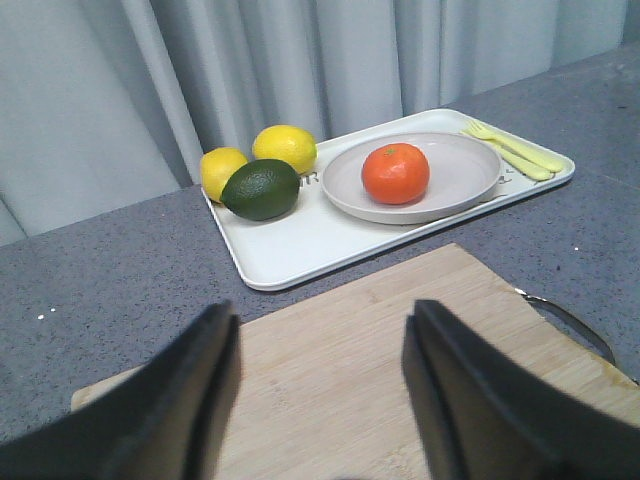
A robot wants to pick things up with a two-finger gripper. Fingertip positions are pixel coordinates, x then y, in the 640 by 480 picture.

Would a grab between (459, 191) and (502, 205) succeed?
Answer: Yes

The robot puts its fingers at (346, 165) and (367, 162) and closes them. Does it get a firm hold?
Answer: No

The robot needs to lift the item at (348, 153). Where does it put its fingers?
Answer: [[315, 182], [337, 180]]

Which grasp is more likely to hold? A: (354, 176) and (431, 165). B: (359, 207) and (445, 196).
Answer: A

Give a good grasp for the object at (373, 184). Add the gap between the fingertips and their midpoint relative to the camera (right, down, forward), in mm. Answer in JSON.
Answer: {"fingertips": [[356, 184], [434, 170]], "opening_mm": 84, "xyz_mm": [79, -43, 521]}

